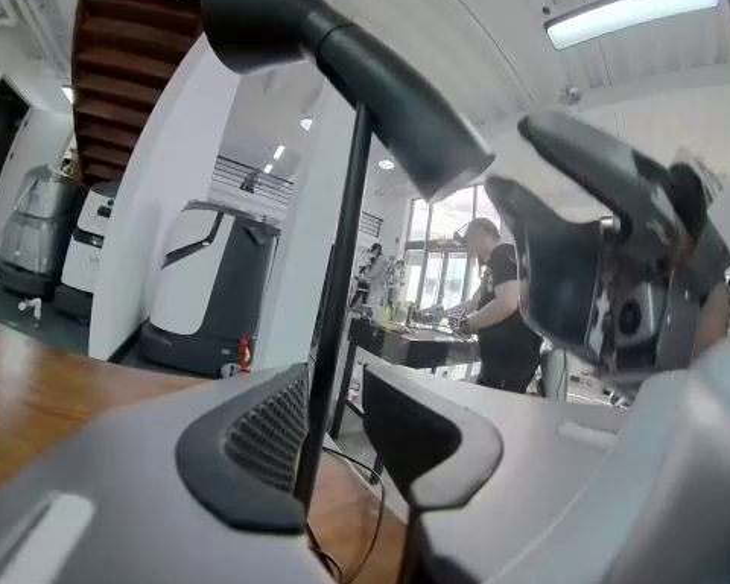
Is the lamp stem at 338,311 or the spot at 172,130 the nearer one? The lamp stem at 338,311
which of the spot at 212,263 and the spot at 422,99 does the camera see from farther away The spot at 212,263
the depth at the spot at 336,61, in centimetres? 9.9 cm
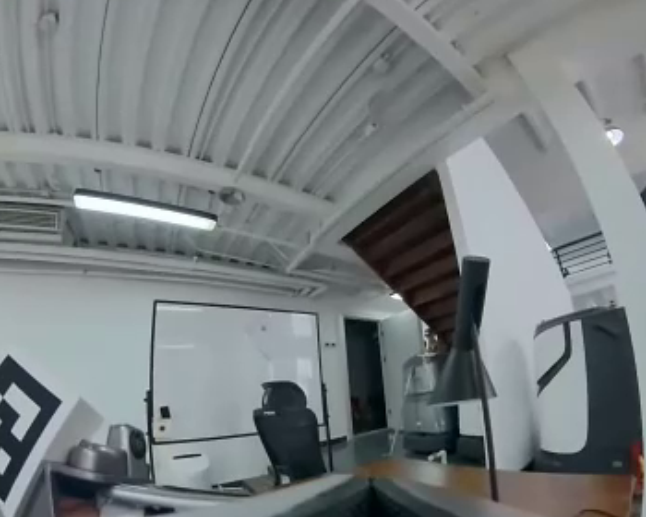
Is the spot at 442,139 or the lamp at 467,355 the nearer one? The lamp at 467,355
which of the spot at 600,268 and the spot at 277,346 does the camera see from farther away The spot at 600,268
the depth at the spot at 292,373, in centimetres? 195.7 cm
